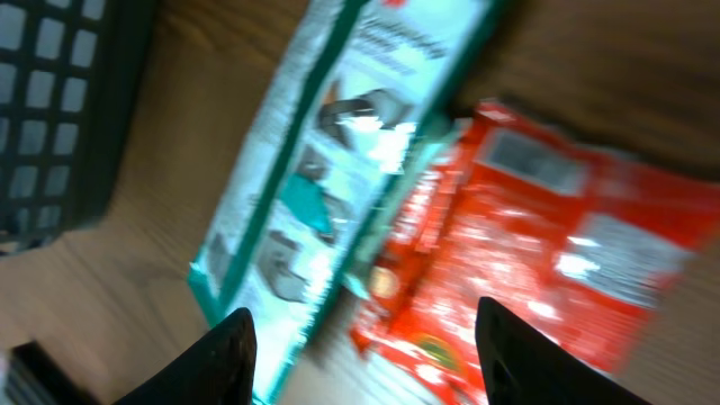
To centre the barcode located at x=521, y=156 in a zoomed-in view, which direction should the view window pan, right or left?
Right.
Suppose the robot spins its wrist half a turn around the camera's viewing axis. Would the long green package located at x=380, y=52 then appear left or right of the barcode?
Right.
